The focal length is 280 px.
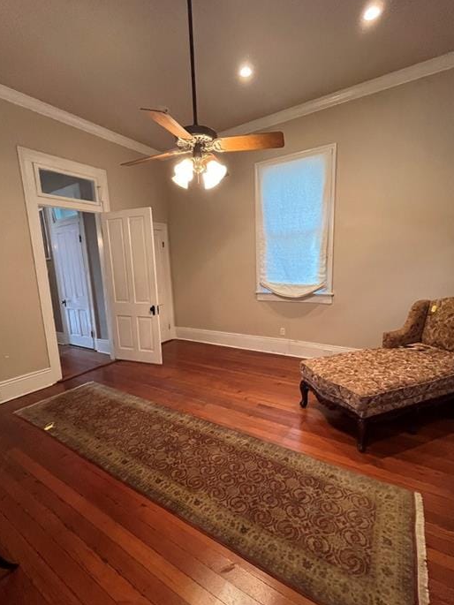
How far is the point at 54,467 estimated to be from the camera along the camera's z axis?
2.02 m

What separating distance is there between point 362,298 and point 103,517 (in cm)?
346

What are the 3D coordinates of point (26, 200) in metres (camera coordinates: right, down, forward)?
(-2.34, -1.18, 3.23)

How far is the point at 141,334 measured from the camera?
4.17 metres

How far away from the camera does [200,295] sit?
508 cm

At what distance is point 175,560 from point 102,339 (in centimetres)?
399

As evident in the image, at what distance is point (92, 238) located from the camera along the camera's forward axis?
4.63m

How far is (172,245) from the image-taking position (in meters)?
5.26

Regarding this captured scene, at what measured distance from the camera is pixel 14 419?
8.86 feet

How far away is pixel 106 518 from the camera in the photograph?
161cm

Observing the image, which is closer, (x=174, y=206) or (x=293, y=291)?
(x=293, y=291)

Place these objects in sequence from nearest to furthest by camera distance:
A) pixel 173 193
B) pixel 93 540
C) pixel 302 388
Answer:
pixel 93 540
pixel 302 388
pixel 173 193

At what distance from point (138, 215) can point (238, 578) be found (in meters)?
3.87

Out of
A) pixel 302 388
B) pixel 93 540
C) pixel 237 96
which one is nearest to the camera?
pixel 93 540

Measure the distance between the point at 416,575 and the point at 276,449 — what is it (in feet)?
3.32

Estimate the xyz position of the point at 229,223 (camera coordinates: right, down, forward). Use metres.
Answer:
(0.03, -1.28, 4.54)

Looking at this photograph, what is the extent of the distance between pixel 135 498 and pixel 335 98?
4.52 metres

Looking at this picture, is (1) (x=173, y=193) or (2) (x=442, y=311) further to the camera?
(1) (x=173, y=193)

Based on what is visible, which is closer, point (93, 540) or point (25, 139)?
point (93, 540)

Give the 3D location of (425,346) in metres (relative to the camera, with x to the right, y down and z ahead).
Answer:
(2.02, 0.45, 2.87)

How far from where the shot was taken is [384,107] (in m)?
3.27

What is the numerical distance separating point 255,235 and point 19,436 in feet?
12.1

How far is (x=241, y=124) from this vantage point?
410 cm
